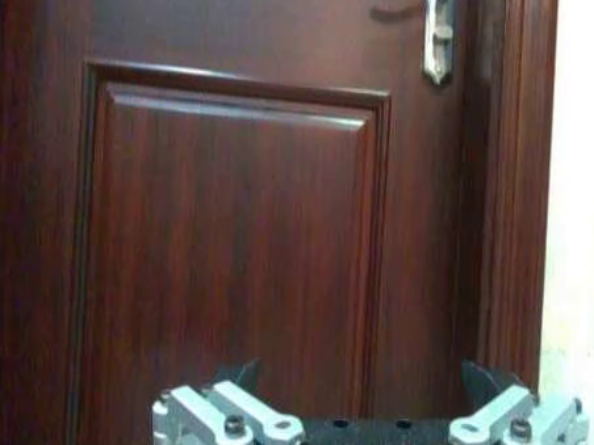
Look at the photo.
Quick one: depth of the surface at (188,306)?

Somewhere near 62.5cm.

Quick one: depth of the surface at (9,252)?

Somewhere near 62.2cm.

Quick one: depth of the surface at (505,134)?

Somewhere near 51.5cm.

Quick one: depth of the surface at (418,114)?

Somewhere near 61.6cm.

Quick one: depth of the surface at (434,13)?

Somewhere near 60.5cm.

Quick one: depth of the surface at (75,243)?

Somewhere near 62.4cm.

